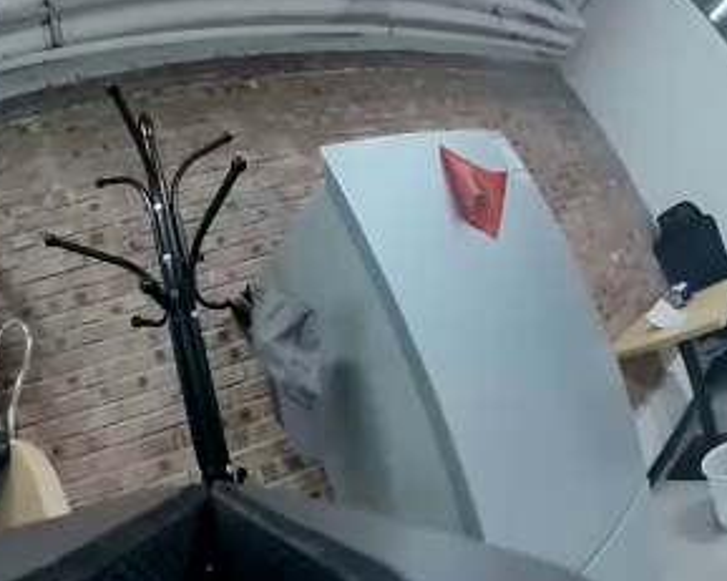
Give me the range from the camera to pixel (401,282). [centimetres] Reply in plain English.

The distance from the camera to pixel (401,282) is 61.5 centimetres.

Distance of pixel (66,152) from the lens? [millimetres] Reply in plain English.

Pixel (66,152) is at a depth of 1007 millimetres.

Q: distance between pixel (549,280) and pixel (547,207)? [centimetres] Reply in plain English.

distance from pixel (549,280) to pixel (547,207) is roughly 19.5 centimetres

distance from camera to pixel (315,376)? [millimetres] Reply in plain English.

Pixel (315,376) lies at roughly 601 millimetres from the camera.

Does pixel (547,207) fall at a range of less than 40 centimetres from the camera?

Nope.

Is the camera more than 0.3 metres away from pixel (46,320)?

Yep.

